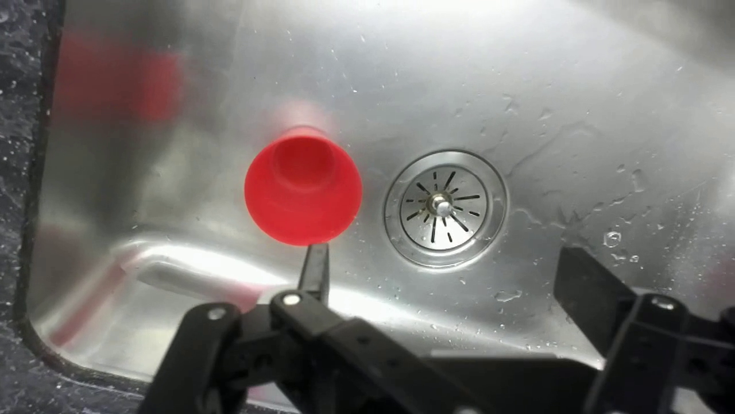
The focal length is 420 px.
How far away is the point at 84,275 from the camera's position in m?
0.294

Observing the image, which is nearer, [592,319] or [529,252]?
[592,319]

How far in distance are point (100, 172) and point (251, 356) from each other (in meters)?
0.246

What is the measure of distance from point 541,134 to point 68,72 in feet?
1.089

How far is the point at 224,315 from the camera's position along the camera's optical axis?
0.106 m

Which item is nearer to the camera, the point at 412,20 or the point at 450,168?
the point at 412,20

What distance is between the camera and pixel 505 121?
35.3 cm

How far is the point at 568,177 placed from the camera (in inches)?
14.80

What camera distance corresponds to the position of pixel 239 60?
1.054 ft

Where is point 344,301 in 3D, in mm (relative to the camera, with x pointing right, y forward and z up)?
(-21, 392, -86)

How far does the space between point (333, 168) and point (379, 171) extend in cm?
4.1

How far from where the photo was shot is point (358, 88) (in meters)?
0.335

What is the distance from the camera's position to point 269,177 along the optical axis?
33.1 cm

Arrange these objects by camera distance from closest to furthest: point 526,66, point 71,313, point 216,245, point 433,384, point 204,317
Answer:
point 433,384
point 204,317
point 71,313
point 526,66
point 216,245

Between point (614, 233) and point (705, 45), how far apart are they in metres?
0.171

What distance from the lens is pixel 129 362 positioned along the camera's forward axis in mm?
265

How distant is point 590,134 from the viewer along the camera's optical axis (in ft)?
1.188

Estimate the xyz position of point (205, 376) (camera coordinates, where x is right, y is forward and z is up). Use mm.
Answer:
(-33, 86, -34)

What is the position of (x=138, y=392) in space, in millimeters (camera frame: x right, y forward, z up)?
(-135, 250, -109)

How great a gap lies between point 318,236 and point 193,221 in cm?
14.0

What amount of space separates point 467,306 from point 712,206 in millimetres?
247

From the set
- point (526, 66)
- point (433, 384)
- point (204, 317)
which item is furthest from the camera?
point (526, 66)

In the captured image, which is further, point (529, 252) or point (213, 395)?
point (529, 252)
